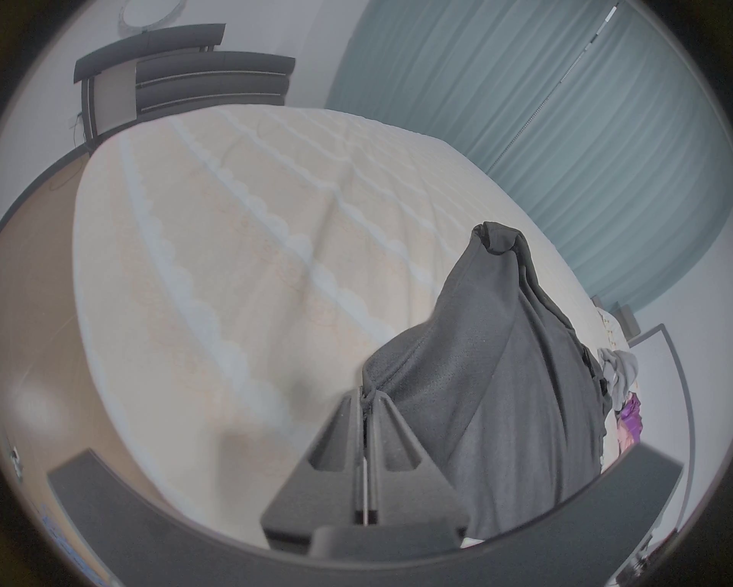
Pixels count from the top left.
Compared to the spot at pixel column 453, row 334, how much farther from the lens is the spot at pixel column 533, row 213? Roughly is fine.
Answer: 94 centimetres
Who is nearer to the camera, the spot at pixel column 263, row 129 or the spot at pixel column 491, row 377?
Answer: the spot at pixel column 491, row 377
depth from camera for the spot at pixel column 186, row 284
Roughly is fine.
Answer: 9 centimetres
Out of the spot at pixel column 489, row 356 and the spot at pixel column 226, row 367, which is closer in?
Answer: the spot at pixel column 226, row 367
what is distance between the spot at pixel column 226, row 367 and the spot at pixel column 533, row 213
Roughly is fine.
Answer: 171 centimetres
